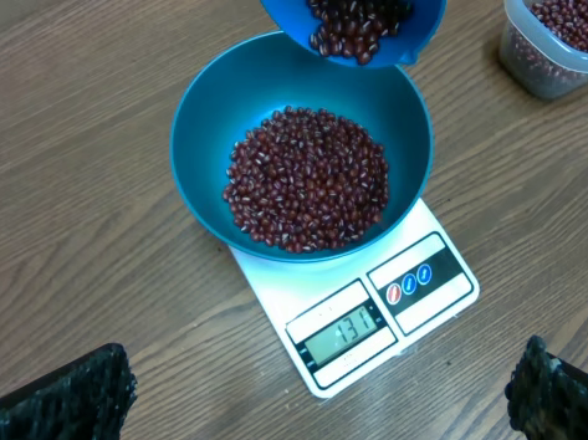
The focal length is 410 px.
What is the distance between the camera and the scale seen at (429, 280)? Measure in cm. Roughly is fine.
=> About 32 cm from the camera.
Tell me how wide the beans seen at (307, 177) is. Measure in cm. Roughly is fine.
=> Maybe 13 cm.
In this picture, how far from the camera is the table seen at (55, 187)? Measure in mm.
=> 359 mm, roughly.
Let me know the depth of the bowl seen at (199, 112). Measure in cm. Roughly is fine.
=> Looks like 28 cm.
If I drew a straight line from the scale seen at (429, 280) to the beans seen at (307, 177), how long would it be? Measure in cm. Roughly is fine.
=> Roughly 12 cm.
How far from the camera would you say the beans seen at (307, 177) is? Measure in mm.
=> About 301 mm.
